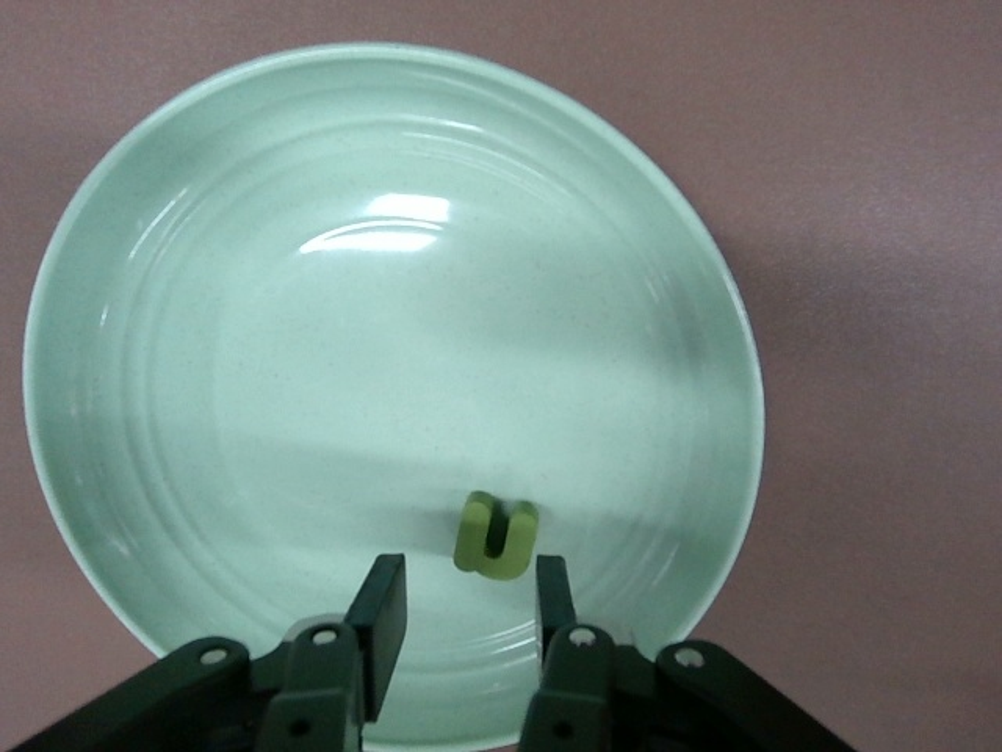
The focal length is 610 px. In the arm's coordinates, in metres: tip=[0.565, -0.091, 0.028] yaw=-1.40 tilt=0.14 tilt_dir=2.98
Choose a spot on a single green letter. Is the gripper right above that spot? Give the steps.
Single green letter: pixel (495, 535)
Going straight down, the gripper lands at: (475, 571)
Error right in the image ≈ 0.006 m
Error up in the image ≈ 0.009 m
Image right, in the arm's axes = (cos(yaw), sin(yaw)) = (cos(-1.40), sin(-1.40)) = (0.170, -0.985)
Image up, in the arm's axes = (-sin(yaw), cos(yaw)) = (0.985, 0.170)
Move = error right × image right + error up × image up = 0.006 × (0.170, -0.985) + 0.009 × (0.985, 0.170) = (0.010, -0.004) m
New position = tip + move = (0.565, -0.091) + (0.010, -0.004) = (0.575, -0.095) m
Length of the move = √(0.010² + (-0.004)²) = 0.011 m
Lined up (within 0.02 m)? 0.011 < 0.02, so yes
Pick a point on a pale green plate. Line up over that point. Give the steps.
Pale green plate: pixel (188, 235)
Going straight down, the gripper lands at: (475, 571)
Error right in the image ≈ -0.078 m
Error up in the image ≈ 0.102 m
Image right, in the arm's axes = (cos(yaw), sin(yaw)) = (cos(-1.40), sin(-1.40)) = (0.170, -0.985)
Image up, in the arm's axes = (-sin(yaw), cos(yaw)) = (0.985, 0.170)
Move = error right × image right + error up × image up = -0.078 × (0.170, -0.985) + 0.102 × (0.985, 0.170) = (0.087, 0.094) m
New position = tip + move = (0.565, -0.091) + (0.087, 0.094) = (0.652, 0.003) m
Length of the move = √(0.087² + 0.094²) = 0.128 m
Lined up before moving (within 0.02 m)? 0.128 ≥ 0.02, so no
